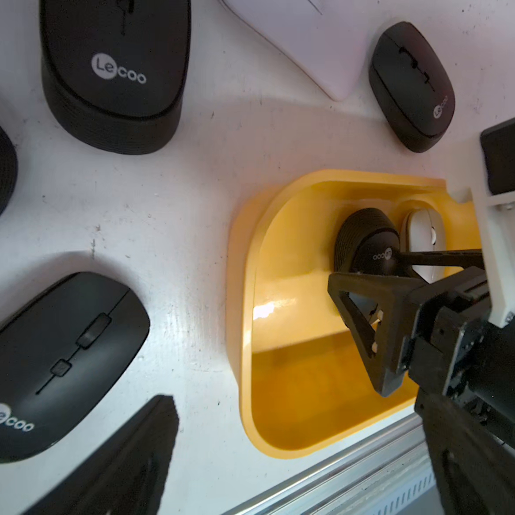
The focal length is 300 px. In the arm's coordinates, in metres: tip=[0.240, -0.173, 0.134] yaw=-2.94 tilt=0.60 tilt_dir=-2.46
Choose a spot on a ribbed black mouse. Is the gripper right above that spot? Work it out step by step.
Ribbed black mouse: at (115, 31)
Where the gripper would land: (201, 292)
Offset right in the image ≈ -0.036 m
Offset up in the image ≈ 0.128 m
Image right, in the arm's axes = (cos(yaw), sin(yaw)) = (cos(-2.94), sin(-2.94)) = (-0.980, -0.200)
Image up, in the arm's axes = (-sin(yaw), cos(yaw)) = (0.200, -0.980)
Move = offset right * image right + offset up * image up = -0.036 * (-0.980, -0.200) + 0.128 * (0.200, -0.980) = (0.061, -0.118) m
Goal = tip + move = (0.240, -0.173) + (0.061, -0.118) = (0.301, -0.291) m
Length of the move = sqrt(0.061^2 + (-0.118)^2) = 0.133 m
Lined up (within 0.02 m)? 0.133 >= 0.02, so no
